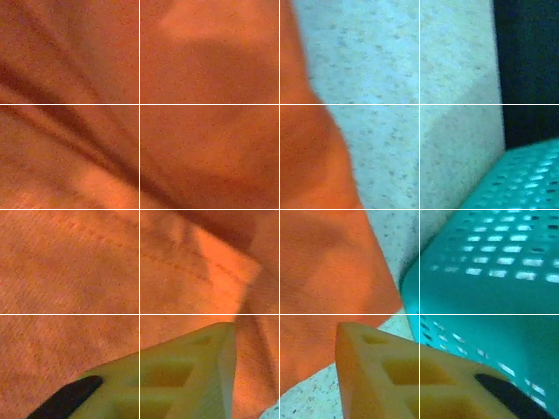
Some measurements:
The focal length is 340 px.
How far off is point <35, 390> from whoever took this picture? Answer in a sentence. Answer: Its depth is about 9.6 centimetres.
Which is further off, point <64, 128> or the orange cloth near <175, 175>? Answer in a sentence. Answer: My answer is the orange cloth near <175, 175>.
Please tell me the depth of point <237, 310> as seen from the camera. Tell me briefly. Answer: Roughly 12.9 centimetres.
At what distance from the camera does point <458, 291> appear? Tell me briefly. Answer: Roughly 19.4 centimetres.
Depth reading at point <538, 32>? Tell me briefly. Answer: Roughly 27.8 centimetres.
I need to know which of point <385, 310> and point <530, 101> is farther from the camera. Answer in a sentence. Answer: I think point <530, 101>.
